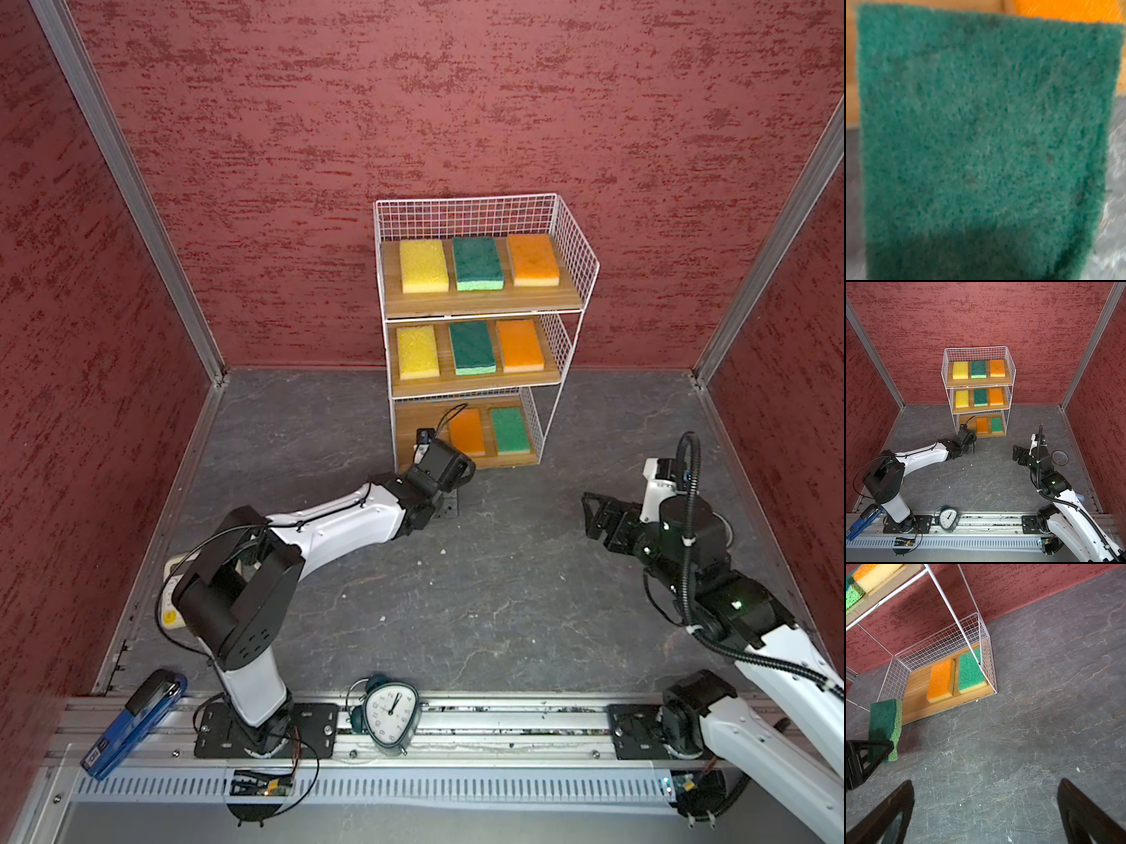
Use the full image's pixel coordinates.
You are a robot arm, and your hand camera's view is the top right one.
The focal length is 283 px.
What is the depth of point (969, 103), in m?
0.072
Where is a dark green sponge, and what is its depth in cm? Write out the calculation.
Position in the image: (982, 147)
Opposite edges: (863, 202), (1098, 224)
Span in the image = √((1098 − 863)² + (224 − 202)²) = 236 px
True span ≈ 6.4 cm
Distance = focal length × true span ÷ span in the image = 283 × 6.4 ÷ 236 = 7.7 cm
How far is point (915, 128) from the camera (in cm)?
7.1
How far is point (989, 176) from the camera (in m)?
0.075
